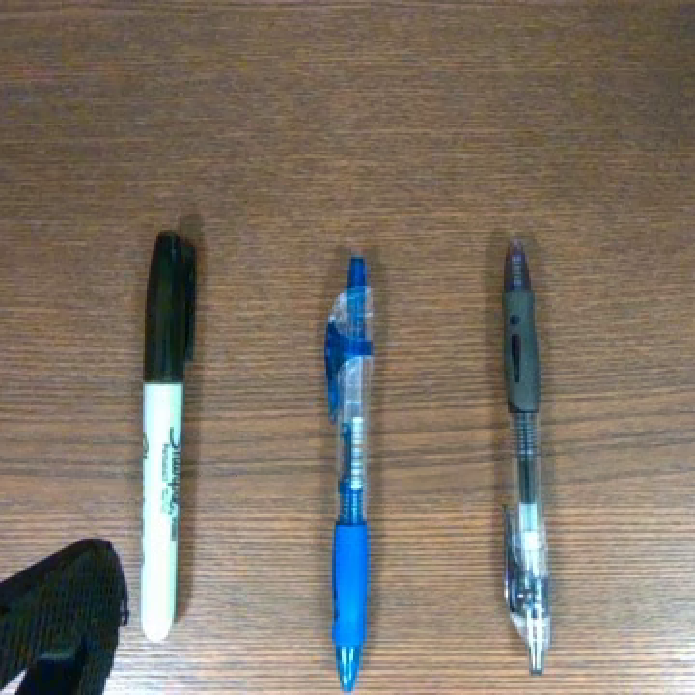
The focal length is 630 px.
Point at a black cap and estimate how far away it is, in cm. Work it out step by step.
Position in the image: (172, 267)
Edges: (167, 382), (173, 233)
Size in the image = sqrt((173 - 167)**2 + (382 - 233)**2) = 149 px
Real size ~ 4.9 cm
Depth = focal length * real size / size in the image = 630 * 4.9 / 149 = 20.7 cm
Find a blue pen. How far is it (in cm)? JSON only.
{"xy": [348, 331], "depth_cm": 20.8}
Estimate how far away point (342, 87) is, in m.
0.218
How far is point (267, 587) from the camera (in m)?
0.215
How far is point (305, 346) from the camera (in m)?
0.216
